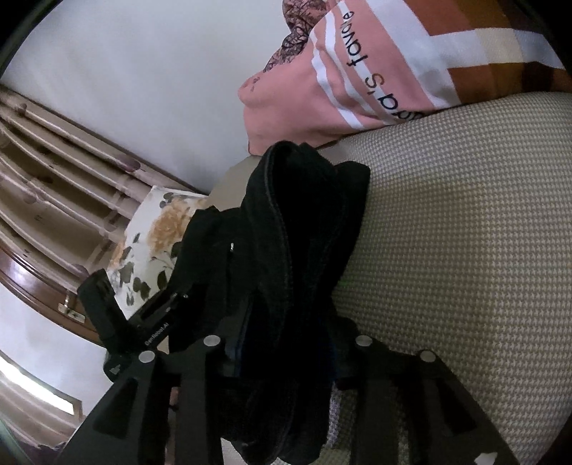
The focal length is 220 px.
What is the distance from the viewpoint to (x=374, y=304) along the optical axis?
0.356 feet

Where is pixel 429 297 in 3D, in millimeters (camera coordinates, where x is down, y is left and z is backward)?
(29, -70, -86)

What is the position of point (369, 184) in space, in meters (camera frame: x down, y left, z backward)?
(-0.040, -0.061, -0.147)

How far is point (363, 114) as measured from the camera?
0.483 feet

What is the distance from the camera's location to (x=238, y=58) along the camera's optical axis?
31.0cm

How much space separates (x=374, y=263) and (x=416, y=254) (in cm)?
2.7

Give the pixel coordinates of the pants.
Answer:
[296,250]

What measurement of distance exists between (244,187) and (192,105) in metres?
0.322

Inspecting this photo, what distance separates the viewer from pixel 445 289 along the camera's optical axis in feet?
0.264

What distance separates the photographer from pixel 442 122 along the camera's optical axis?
0.337ft

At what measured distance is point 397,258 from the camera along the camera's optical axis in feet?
0.360

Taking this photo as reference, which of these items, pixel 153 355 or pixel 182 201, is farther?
pixel 182 201

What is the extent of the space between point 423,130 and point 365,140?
0.059 m

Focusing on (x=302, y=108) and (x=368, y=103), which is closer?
(x=368, y=103)

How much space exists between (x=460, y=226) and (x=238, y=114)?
53.3 cm

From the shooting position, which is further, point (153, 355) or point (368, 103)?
point (368, 103)

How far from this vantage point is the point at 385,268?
0.113 metres

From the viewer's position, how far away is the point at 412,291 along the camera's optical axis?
95mm
